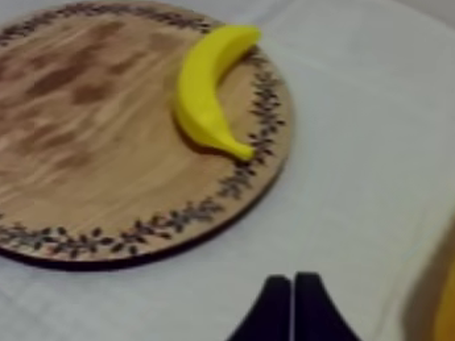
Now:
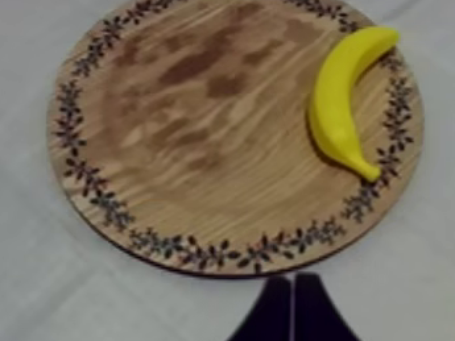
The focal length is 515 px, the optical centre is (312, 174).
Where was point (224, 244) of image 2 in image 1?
[96, 231]
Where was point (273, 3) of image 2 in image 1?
[135, 20]
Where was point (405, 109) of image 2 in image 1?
[273, 98]
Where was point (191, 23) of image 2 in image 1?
[57, 43]
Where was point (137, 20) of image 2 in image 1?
[5, 43]
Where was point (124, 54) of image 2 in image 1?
out of view
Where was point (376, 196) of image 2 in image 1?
[253, 174]
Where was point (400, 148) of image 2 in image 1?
[272, 131]
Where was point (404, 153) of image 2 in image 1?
[277, 135]
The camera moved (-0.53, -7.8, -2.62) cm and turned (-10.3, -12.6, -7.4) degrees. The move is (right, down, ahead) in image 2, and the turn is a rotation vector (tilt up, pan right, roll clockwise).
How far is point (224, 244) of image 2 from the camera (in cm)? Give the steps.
In image 1: (96, 231)
Lens distortion: too large to triangulate
Depth ≈ 33.4 cm
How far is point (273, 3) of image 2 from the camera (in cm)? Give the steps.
In image 1: (135, 20)
Lens distortion: too large to triangulate
Depth ≈ 46.5 cm
